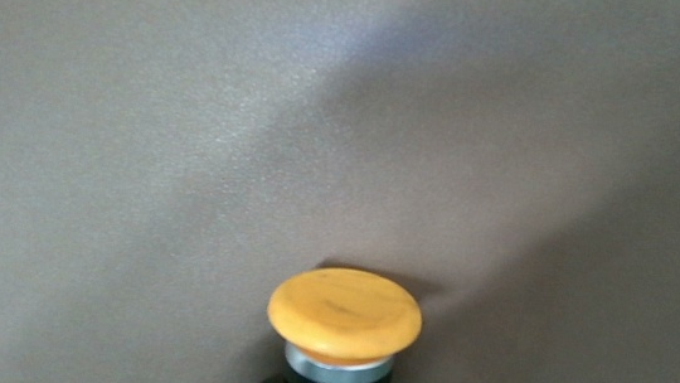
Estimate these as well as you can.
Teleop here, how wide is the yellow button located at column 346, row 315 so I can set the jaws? 1.5 inches.
